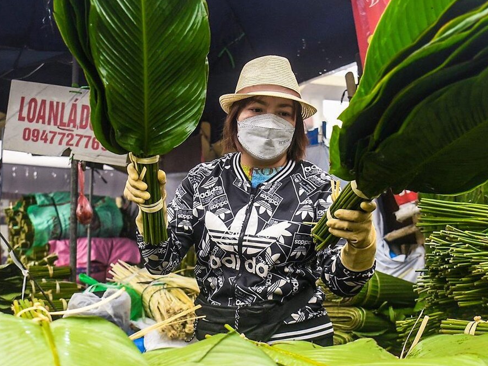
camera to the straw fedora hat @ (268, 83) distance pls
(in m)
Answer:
1.92
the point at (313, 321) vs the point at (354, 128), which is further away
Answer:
point at (313, 321)
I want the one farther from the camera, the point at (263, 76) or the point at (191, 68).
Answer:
point at (263, 76)
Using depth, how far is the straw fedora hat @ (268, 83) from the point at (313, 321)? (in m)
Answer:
0.65
